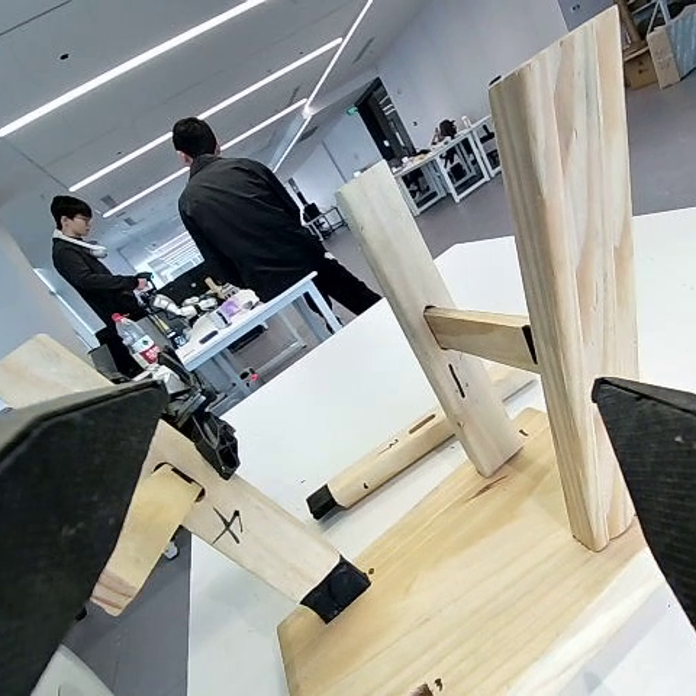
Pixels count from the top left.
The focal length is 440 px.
* **gripper opening for the pale wooden leg at (560, 112):** 3.9 cm.
* **the pale wooden leg at (560, 112) z distance from camera:** 12.6 cm.
